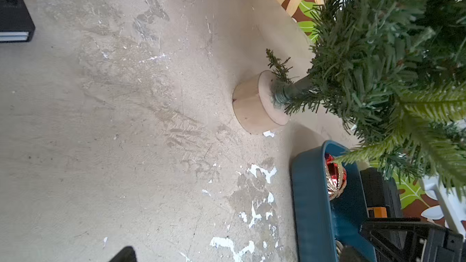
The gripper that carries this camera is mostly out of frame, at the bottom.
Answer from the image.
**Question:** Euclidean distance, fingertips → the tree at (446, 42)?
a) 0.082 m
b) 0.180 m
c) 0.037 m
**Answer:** b

